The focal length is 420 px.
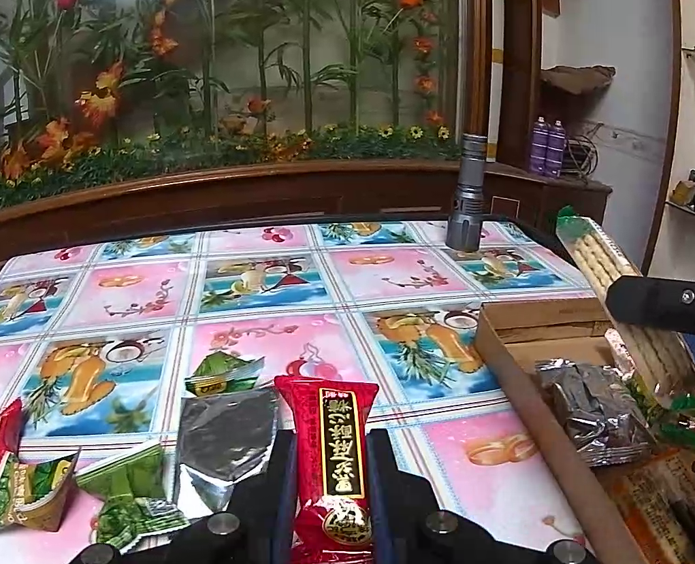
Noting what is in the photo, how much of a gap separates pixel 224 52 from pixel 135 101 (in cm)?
30.4

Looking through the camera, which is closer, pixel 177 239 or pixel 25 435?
pixel 25 435

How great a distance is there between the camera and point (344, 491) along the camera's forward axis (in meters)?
0.098

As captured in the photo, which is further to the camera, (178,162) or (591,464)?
(178,162)

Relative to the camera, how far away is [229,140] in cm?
121.4

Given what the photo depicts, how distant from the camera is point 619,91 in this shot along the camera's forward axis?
131.8 cm

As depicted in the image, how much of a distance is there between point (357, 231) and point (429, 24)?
3.707ft

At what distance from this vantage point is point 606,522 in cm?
14.6

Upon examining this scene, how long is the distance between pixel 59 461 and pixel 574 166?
5.605 ft

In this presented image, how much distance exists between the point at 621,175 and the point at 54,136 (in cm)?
201.3

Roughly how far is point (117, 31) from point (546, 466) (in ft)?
4.535

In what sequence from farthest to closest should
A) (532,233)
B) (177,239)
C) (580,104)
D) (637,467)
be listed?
(580,104)
(532,233)
(177,239)
(637,467)

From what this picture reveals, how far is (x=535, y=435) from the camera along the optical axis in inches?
8.88

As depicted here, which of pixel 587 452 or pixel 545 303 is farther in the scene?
pixel 545 303

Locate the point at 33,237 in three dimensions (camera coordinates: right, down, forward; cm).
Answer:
(-94.8, -16.9, 100.8)

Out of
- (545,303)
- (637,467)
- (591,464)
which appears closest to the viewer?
(637,467)

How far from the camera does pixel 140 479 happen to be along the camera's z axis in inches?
6.51

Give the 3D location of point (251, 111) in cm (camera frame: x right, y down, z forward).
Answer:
(-29.2, -53.8, 121.0)

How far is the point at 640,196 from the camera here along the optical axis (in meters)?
1.330

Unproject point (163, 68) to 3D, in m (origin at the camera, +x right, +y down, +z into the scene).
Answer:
(-0.530, -0.652, 1.043)

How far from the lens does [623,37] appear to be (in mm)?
1206

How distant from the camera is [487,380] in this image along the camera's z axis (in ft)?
0.941

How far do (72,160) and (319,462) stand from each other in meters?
1.315
